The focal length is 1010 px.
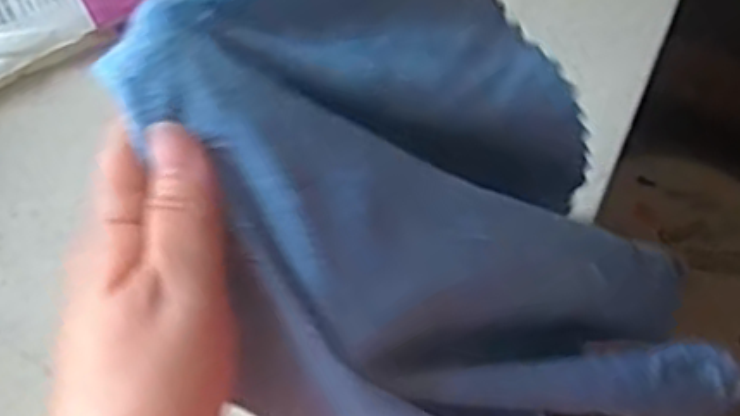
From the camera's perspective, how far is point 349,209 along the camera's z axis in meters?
0.332

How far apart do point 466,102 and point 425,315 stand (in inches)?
3.97

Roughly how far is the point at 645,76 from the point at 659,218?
1.836 feet

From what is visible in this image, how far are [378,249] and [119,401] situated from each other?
104mm

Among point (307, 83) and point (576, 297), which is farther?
point (576, 297)

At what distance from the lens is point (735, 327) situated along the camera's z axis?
1099 millimetres

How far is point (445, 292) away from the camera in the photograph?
1.173 ft

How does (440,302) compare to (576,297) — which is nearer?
(440,302)

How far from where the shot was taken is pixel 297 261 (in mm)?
313

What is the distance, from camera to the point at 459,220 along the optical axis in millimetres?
372

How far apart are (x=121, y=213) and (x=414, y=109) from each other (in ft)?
0.460

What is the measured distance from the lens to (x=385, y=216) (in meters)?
0.344

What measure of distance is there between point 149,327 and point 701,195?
0.965 meters

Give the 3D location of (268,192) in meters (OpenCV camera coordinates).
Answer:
(-0.032, -0.005, 0.311)

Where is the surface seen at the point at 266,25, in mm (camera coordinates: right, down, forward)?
(-36, -64, 348)

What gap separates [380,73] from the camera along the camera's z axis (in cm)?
38.4

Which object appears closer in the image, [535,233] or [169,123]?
[169,123]

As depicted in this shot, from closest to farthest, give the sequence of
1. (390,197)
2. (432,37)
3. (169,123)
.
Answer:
(169,123)
(390,197)
(432,37)

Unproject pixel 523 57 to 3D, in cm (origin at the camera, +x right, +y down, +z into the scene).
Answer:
(6.5, -6.4, 43.1)

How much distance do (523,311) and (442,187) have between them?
0.058 meters

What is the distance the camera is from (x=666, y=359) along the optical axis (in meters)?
0.440

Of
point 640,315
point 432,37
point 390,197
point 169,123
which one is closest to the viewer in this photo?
point 169,123

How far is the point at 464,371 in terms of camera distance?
356 mm
